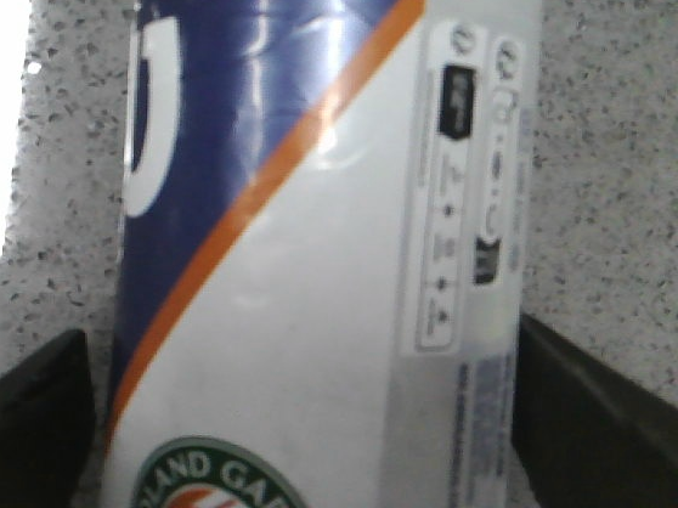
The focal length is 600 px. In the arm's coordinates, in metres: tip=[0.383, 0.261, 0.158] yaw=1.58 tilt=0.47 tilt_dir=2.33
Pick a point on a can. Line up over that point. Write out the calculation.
Can: at (328, 158)
Where the gripper would land: (300, 366)
Gap right in the image ≈ -0.010 m (as if seen from straight overhead; perspective puts the point's pixel right of the landing spot)
Gap up in the image ≈ 0.039 m
Image right, in the arm's axes = (cos(yaw), sin(yaw)) = (cos(1.58), sin(1.58)) = (-0.009, 1.000)
Image up, in the arm's axes = (-sin(yaw), cos(yaw)) = (-1.000, -0.009)
Move = gap right · image right + gap up · image up = -0.010 · (-0.009, 1.000) + 0.039 · (-1.000, -0.009) = (-0.039, -0.010) m
Goal = tip + move = (0.383, 0.261) + (-0.039, -0.010) = (0.344, 0.251) m
Length of the move = √((-0.039)² + (-0.010)²) = 0.040 m
Lined up before the move (within 0.02 m)? 0.040 ≥ 0.02, so no
